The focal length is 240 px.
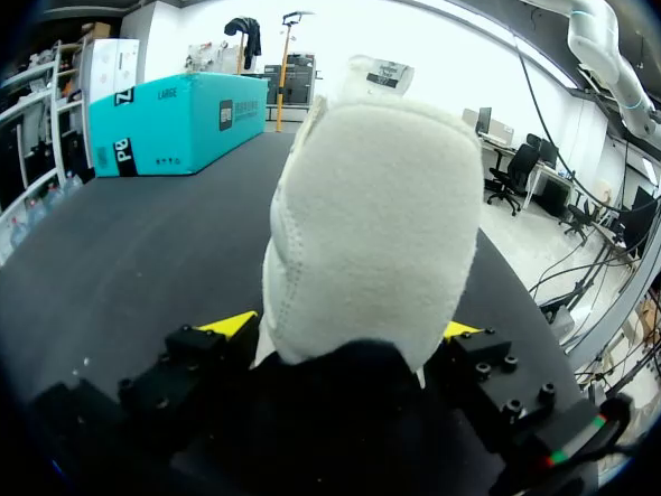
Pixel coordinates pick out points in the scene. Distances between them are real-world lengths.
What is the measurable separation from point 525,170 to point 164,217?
3250 millimetres

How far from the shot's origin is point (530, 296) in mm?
168

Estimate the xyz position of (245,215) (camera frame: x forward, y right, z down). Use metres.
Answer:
(0.224, -0.085, -0.032)

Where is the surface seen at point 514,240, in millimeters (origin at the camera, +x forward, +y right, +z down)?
(1849, 1855, -51)

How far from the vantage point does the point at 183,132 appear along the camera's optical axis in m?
0.259

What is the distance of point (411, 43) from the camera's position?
2007mm

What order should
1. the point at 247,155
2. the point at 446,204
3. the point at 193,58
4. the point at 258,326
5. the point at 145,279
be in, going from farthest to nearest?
1. the point at 193,58
2. the point at 247,155
3. the point at 145,279
4. the point at 258,326
5. the point at 446,204

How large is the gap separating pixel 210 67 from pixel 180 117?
326.3 centimetres

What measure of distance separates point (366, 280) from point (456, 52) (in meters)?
3.691

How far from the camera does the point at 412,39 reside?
6.477ft

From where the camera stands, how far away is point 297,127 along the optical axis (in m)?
2.772

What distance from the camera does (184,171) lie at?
295 mm

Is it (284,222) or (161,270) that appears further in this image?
(161,270)

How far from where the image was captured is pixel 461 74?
220.2 centimetres

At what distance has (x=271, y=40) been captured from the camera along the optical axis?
1.917 m

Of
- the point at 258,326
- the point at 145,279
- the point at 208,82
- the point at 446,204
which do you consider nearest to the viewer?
the point at 446,204

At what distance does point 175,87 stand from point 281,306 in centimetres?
34.2

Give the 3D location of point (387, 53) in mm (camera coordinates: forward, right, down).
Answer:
(2117, 691, -2401)

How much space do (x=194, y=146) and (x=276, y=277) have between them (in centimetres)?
32.3

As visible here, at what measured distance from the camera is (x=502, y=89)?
2.220 metres

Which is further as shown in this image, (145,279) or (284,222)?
(145,279)

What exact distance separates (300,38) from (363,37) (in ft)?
2.530

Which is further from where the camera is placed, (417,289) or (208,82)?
(208,82)
